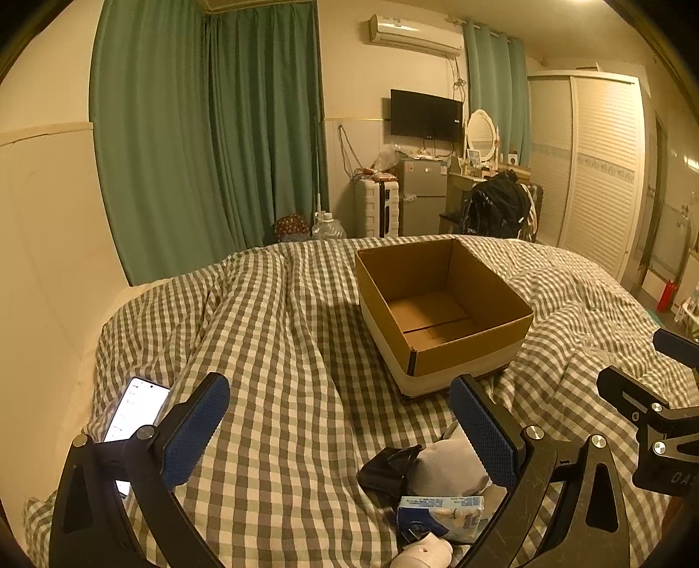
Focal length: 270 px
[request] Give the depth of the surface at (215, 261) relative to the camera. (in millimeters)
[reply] 1752
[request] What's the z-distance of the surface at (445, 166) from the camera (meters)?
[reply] 1.863
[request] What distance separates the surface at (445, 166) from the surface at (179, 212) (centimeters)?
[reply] 193.1
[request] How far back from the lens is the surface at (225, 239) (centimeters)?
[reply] 211.5
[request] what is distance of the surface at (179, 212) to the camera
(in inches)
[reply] 45.7
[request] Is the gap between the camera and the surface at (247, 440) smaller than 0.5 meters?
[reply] Yes
